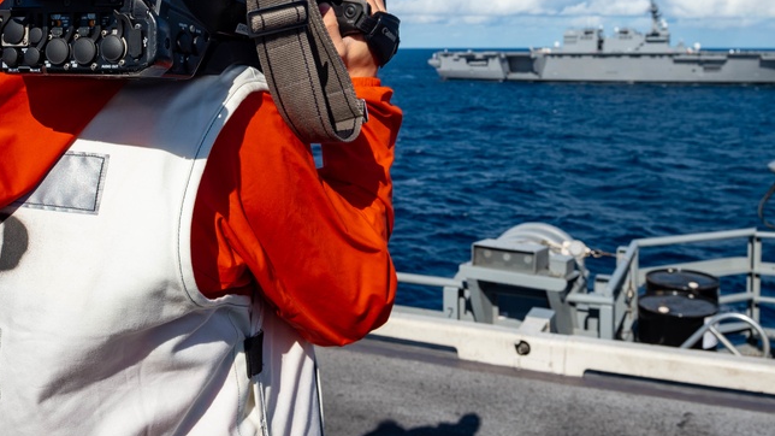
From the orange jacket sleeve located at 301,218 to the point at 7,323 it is 23.8 centimetres.
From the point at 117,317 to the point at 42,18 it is 22.4 centimetres.
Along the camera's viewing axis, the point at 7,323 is 71.9 centimetres out.
